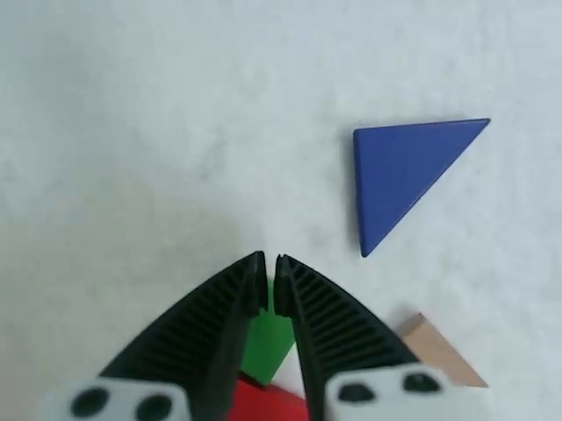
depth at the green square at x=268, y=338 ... 14.6 cm.
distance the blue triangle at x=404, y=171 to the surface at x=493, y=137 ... 3.5 cm.
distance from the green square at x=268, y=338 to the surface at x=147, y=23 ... 12.7 cm.
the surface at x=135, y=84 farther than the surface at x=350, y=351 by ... 6.4 cm.
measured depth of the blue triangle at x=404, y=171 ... 14.3 cm.
